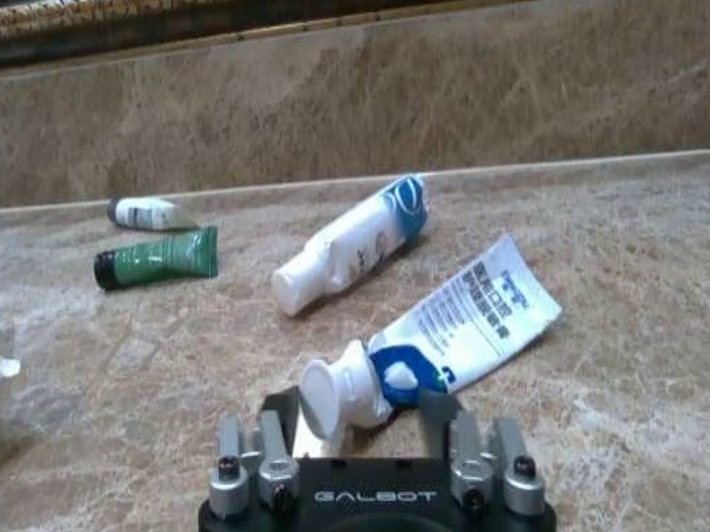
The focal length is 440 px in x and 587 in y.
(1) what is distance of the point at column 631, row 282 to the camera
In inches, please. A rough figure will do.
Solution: 12
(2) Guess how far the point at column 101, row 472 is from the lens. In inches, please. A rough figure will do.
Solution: 9
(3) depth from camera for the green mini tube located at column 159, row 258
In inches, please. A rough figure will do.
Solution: 14
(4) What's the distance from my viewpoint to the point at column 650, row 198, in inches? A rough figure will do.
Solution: 15
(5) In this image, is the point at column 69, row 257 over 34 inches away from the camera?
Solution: no
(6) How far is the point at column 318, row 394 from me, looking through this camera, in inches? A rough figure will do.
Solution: 8
